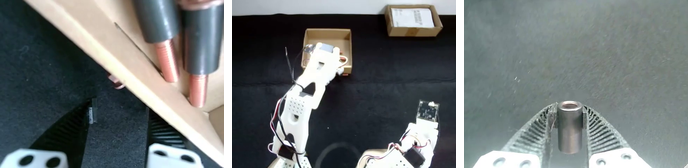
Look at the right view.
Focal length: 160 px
**Question:** how wide would u say the upright grey sleeve at (569, 129) is
**Answer:** approximately 0.8in

**Question:** Along whichever side is longest, how long is the upright grey sleeve at (569, 129)?
**Answer:** approximately 1.6in

**Question:** What's the z-distance of the upright grey sleeve at (569, 129) from the camera?
**Answer:** approximately 4.7in

